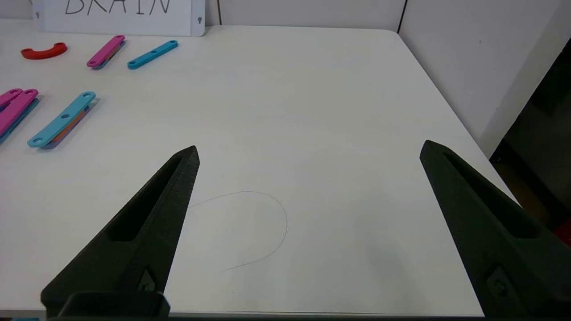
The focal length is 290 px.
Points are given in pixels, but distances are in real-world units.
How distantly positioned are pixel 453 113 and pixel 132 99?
1.482ft

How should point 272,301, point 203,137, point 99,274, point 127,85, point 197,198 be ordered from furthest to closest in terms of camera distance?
point 127,85 > point 203,137 > point 197,198 > point 272,301 > point 99,274

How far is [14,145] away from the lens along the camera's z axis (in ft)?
1.103

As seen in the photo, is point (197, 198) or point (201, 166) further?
point (201, 166)

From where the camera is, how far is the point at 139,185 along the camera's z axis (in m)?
0.292

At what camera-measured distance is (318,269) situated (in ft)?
0.758

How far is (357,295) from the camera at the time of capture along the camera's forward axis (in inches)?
8.54

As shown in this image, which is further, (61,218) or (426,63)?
(426,63)

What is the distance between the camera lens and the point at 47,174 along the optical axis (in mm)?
302

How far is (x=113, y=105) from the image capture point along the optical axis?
1.308 ft

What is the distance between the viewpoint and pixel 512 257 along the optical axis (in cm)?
7.5

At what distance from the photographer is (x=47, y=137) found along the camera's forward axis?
32.7 cm

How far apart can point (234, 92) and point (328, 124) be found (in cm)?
15.0

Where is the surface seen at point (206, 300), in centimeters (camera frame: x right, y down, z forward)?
(-6.0, 10.1, 21.3)

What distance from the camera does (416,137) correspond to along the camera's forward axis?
1.177 ft

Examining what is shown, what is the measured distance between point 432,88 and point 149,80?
17.42 inches

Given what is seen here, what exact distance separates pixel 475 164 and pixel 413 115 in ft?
0.348

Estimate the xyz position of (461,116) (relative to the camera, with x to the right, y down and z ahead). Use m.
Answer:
(0.243, -0.067, 0.404)

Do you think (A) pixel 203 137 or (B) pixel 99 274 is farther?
(A) pixel 203 137

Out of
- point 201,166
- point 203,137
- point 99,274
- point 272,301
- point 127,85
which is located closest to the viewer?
point 99,274

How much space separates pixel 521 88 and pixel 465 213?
1.067ft

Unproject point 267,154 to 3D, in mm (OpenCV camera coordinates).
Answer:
(-22, -12, 329)

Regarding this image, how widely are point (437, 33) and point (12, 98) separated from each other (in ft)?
2.102
